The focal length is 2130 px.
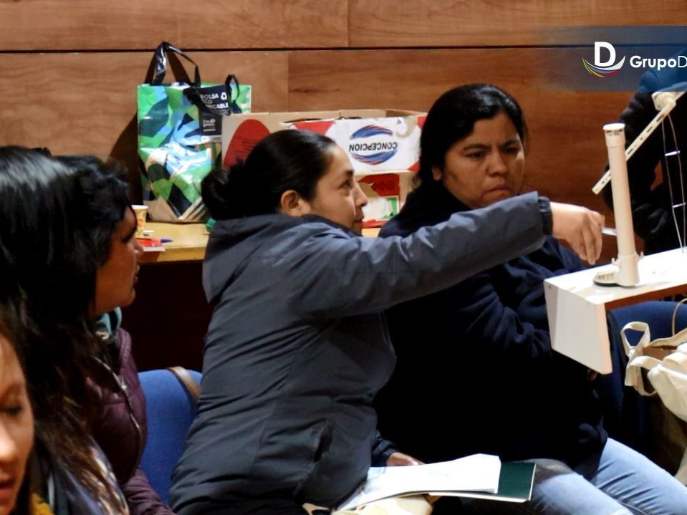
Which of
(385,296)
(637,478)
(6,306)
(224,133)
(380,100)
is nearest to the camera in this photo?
(6,306)

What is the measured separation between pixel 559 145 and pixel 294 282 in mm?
4253

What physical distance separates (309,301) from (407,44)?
3.82m

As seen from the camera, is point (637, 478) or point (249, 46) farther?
point (249, 46)

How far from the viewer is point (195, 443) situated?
3786 mm

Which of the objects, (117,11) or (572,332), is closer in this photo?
(572,332)

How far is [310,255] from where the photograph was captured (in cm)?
366

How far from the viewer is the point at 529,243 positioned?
364 cm

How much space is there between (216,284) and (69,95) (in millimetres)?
2816

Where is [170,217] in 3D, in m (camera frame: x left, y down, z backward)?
(0.51, -0.12, -6.30)

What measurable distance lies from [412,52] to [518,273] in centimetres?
298

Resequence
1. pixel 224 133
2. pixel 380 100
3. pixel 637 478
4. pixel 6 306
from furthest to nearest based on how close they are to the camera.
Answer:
pixel 380 100
pixel 224 133
pixel 637 478
pixel 6 306

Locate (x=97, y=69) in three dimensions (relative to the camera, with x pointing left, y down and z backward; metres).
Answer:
(0.77, -0.59, -6.66)

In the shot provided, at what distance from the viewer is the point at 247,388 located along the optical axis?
3.74 m

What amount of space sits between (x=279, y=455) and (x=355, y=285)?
33cm

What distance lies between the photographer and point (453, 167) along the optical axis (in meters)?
4.68

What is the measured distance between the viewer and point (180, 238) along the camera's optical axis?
19.5 ft

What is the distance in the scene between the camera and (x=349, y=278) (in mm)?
3551

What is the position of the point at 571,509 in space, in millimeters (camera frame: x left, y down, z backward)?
(-426, 471, -3973)

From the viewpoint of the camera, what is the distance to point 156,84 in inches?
258

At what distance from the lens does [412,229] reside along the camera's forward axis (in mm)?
4507

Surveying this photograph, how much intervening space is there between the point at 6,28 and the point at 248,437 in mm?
3107

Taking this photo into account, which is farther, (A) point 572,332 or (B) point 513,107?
(B) point 513,107
